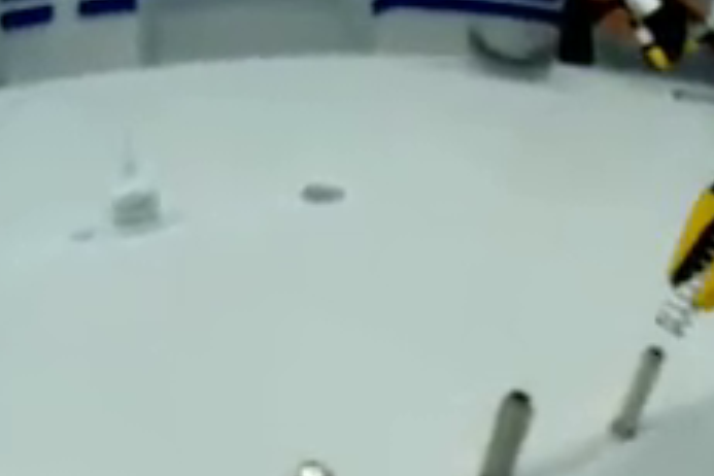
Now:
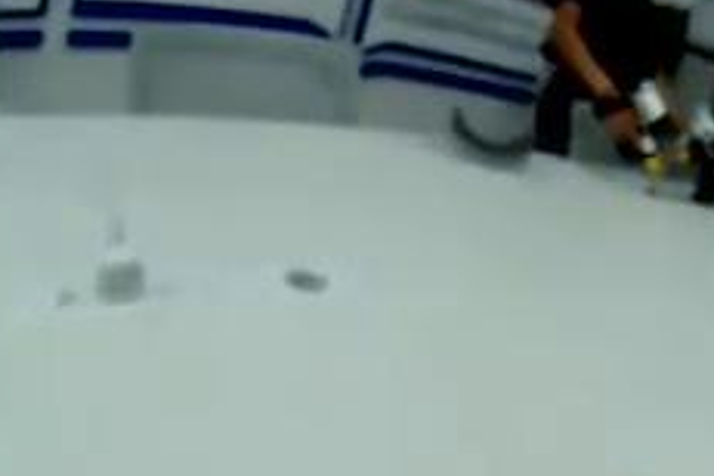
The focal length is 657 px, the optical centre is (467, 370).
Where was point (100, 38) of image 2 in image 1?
[110, 4]
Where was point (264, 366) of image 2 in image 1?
[279, 274]
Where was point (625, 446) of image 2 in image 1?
[652, 329]
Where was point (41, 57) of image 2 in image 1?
[54, 29]
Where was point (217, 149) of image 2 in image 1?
[232, 87]
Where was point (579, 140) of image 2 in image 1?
[603, 51]
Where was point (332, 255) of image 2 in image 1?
[346, 168]
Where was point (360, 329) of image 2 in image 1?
[376, 233]
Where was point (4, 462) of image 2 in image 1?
[25, 387]
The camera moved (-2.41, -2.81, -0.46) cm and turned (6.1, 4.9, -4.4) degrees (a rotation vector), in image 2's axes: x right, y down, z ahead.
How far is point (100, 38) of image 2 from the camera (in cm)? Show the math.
Match in image 1: (110, 4)
Lens distortion: too large to triangulate
Depth by eye ≈ 159.0 cm
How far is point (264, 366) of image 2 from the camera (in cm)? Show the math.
Match in image 1: (279, 274)
Lens distortion: too large to triangulate
Depth by eye ≈ 43.5 cm
